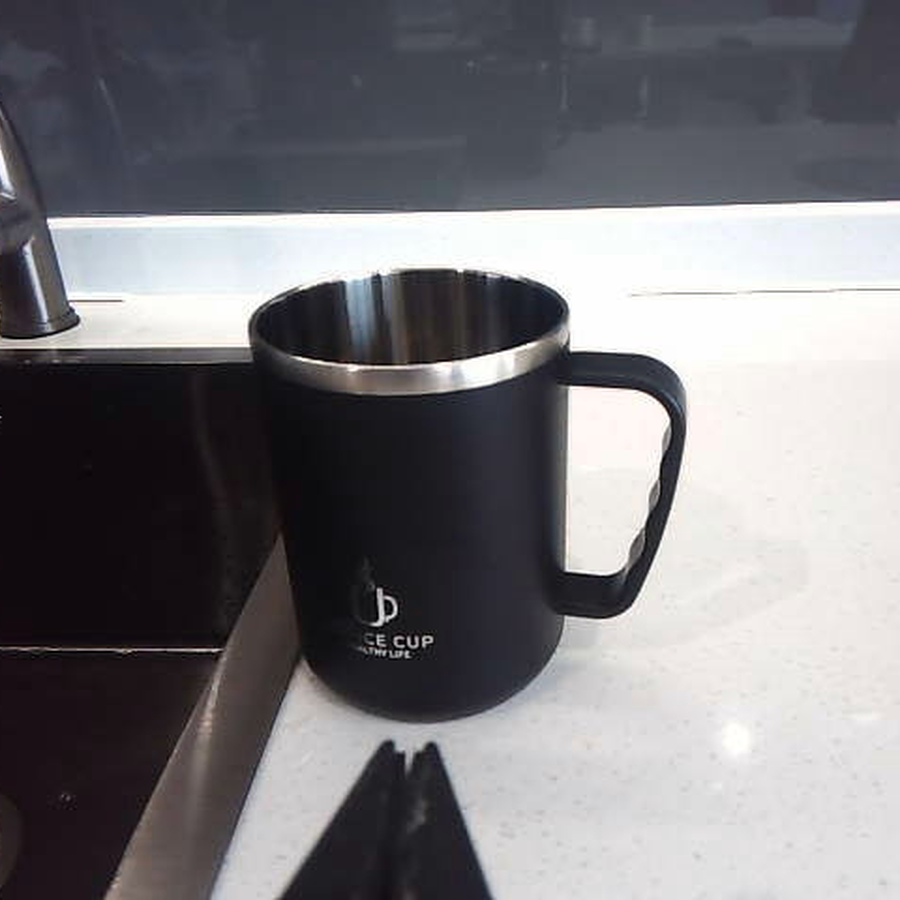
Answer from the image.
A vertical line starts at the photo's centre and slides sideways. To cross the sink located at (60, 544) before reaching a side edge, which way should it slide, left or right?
Left.

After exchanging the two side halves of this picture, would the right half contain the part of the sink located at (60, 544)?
Yes.

